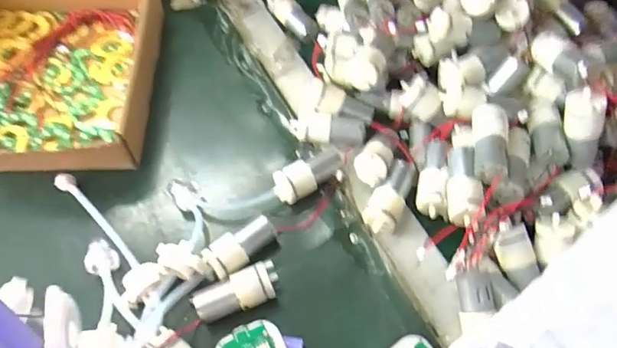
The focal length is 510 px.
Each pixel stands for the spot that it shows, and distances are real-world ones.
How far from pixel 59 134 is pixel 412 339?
1.169 feet

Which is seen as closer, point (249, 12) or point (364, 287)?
point (364, 287)

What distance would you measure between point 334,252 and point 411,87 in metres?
0.17

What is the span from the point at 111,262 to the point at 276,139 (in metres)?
0.18

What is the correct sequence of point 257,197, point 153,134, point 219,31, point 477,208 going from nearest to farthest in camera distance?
point 477,208 < point 257,197 < point 153,134 < point 219,31

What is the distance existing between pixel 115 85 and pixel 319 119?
21.0 centimetres

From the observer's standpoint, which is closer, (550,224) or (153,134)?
(550,224)

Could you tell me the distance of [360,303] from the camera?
0.40 metres

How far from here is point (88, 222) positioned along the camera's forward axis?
43.7 centimetres

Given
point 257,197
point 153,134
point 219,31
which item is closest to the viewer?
point 257,197

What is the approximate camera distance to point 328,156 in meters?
0.44

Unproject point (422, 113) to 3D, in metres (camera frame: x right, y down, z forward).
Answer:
(0.104, -0.055, 0.462)

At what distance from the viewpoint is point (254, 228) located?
1.352 ft

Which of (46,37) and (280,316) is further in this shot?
(46,37)

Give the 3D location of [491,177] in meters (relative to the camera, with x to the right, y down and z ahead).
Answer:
(0.134, 0.003, 0.374)

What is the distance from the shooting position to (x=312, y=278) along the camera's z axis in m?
0.42

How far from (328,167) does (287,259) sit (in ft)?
0.28

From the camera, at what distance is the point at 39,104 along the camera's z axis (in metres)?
0.49

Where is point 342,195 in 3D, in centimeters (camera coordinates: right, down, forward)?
(3.0, 1.9, 44.8)

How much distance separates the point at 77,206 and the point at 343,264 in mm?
235

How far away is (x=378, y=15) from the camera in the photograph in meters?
0.49

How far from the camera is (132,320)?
1.253ft

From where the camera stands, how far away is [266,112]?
49.5 centimetres
